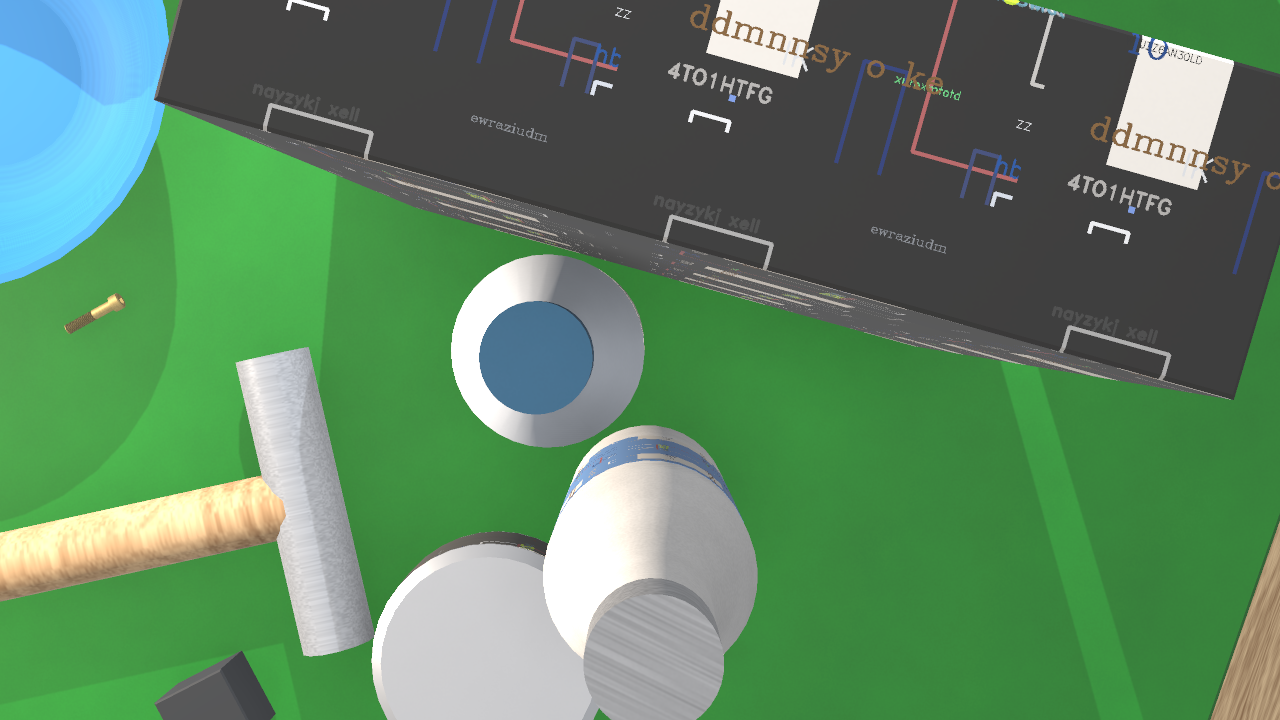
how far is the bottle @ (548, 350) from the surface at (258, 370) in real life

17.3 cm

distance from camera to the bottle @ (548, 350)?

36.6 cm

Need depth of the can @ (477, 638) from the camera.

49.2 cm

